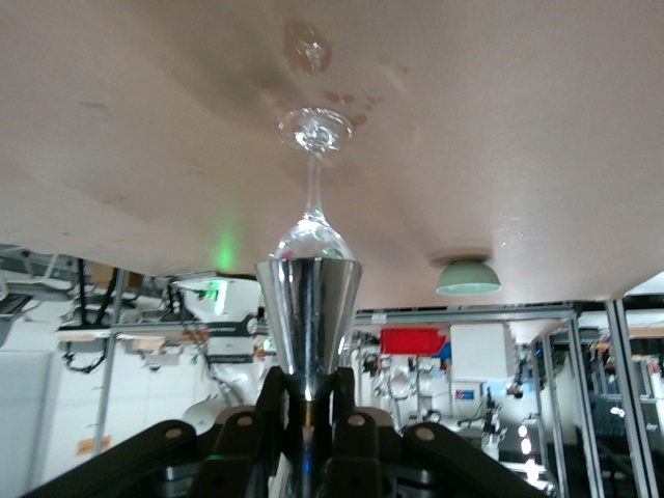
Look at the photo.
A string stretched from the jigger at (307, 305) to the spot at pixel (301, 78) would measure two hundred twenty-seven millimetres.
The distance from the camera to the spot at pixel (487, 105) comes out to three hundred thirty-five millimetres.
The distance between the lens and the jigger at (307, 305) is one hundred thirty-three millimetres.
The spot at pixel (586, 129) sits three hundred sixty-eight millimetres from the camera.
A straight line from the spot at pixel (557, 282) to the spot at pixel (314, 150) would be nine hundred sixty-five millimetres long.
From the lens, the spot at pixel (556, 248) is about seven hundred sixty-one millimetres away.
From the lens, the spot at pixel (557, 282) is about one thousand one hundred four millimetres away.
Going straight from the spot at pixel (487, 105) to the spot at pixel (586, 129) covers one hundred eleven millimetres.
